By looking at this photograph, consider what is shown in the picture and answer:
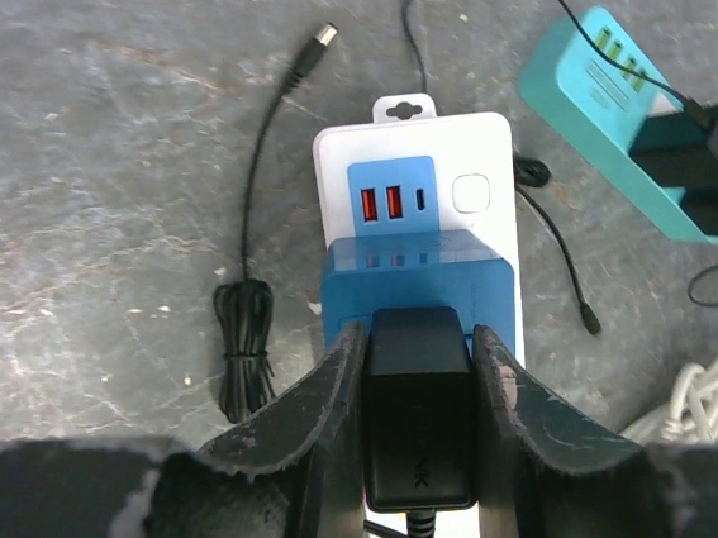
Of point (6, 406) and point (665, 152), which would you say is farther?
point (665, 152)

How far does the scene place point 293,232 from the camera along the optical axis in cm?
24.8

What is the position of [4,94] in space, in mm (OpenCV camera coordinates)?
(-123, -61, 208)

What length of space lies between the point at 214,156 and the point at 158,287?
0.058 metres

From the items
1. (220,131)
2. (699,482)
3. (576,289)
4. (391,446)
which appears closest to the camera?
(699,482)

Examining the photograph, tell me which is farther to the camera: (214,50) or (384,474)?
(214,50)

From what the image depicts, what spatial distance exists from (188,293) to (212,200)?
4.0 cm

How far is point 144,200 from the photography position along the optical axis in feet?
0.745

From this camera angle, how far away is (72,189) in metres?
0.219

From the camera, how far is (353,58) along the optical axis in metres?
0.246

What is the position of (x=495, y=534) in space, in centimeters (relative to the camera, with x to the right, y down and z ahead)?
(2.1, 4.1, 8.1)

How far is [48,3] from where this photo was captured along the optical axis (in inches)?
8.20

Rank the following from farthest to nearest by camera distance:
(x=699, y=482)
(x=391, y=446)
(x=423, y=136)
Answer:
(x=423, y=136), (x=391, y=446), (x=699, y=482)

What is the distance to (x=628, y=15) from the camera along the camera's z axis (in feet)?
0.963

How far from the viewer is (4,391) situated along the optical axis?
221 mm

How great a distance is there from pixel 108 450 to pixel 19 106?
21.3 cm

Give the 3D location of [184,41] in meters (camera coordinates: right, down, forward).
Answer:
(-0.067, -0.089, 0.224)

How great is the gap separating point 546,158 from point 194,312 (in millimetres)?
193

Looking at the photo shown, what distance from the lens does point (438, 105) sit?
262mm

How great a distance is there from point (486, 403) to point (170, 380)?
17.9cm

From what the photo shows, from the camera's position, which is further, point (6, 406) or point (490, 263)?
point (6, 406)

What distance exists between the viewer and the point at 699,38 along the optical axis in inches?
12.37

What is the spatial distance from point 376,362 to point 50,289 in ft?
0.513
